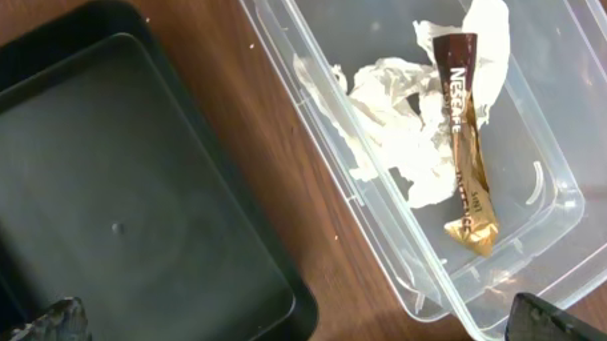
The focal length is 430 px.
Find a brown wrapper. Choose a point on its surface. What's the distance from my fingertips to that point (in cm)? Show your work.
Where the fingertips would meet: pixel (297, 319), depth: about 9.5 cm
Brown wrapper: pixel (459, 125), depth: about 32.9 cm
Forward = object depth - fingertip depth = 32.9 - 9.5 = 23.4 cm
Right of the fingertips: about 12.1 cm
Down from the fingertips: about -6.5 cm
Total distance = sqrt(forward^2 + right^2 + down^2) = sqrt(23.4^2 + 12.1^2 + (-6.5)^2) = 27.1 cm
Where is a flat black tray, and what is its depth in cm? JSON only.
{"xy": [103, 204], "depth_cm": 31.3}
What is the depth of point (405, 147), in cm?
32.7
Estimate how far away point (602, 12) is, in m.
0.283
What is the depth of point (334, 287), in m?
0.343
